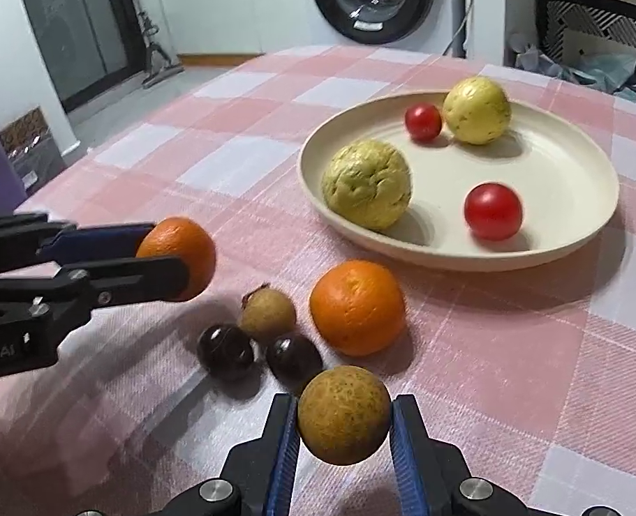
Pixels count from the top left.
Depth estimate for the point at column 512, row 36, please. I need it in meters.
1.143 m
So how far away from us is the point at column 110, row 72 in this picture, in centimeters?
203.0 cm
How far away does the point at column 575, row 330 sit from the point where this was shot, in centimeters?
16.5 cm
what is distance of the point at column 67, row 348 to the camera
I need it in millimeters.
208 mm
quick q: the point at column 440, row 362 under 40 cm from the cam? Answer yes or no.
yes
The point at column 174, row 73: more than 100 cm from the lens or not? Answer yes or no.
yes
